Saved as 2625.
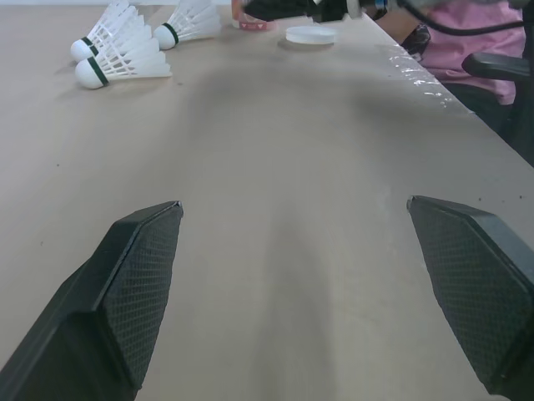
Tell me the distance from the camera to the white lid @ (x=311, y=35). About 41.8cm.
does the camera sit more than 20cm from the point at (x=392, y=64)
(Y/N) Y.
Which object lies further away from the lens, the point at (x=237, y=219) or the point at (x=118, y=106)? The point at (x=118, y=106).
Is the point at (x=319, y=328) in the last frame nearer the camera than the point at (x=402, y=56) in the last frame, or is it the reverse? The point at (x=319, y=328) in the last frame.
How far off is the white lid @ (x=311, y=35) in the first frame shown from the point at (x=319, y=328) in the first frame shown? About 38.9cm.
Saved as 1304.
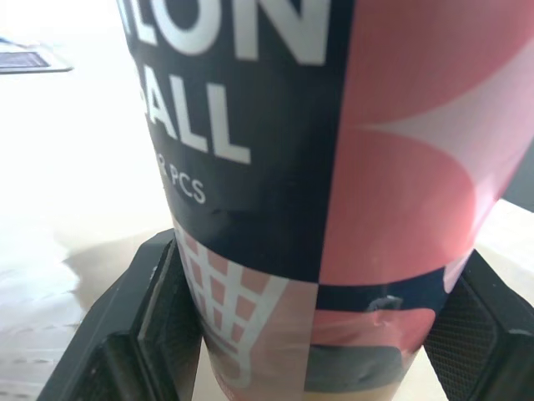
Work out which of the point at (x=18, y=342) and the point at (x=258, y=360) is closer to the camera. The point at (x=258, y=360).
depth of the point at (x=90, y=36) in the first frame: About 32.3cm.
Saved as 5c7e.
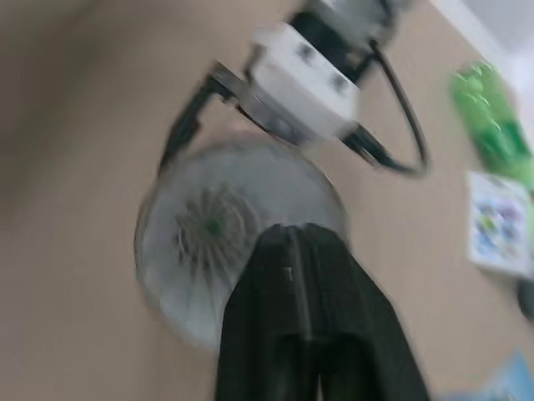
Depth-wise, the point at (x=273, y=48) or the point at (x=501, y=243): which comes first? The point at (x=273, y=48).
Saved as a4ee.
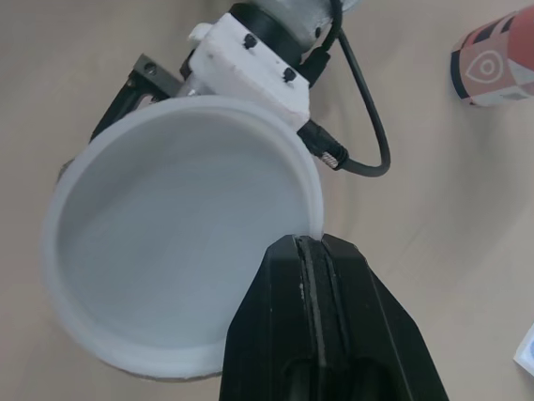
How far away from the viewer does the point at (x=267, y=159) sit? About 10.6cm.
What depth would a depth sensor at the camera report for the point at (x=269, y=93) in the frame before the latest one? About 12.9cm.
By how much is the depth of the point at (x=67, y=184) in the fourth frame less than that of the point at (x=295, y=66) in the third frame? 4.3cm.
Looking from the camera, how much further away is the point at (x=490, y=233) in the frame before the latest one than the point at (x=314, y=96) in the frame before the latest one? About 31.8cm.
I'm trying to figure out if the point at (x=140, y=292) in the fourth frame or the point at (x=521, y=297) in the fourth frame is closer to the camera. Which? The point at (x=140, y=292) in the fourth frame.
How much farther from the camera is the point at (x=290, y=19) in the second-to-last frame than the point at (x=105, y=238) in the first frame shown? 11.7cm.
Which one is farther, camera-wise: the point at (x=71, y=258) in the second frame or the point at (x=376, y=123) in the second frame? The point at (x=71, y=258) in the second frame.
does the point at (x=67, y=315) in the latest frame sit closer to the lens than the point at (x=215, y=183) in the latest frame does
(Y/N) Y.
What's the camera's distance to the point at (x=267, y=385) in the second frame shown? About 6.4cm.
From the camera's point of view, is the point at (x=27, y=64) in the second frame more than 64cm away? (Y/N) N.
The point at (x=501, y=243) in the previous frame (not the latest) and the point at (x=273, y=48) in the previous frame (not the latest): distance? About 46.0cm.
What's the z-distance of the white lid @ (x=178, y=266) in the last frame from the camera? About 10.9cm.
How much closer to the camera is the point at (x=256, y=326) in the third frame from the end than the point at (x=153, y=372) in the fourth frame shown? 3.8cm.
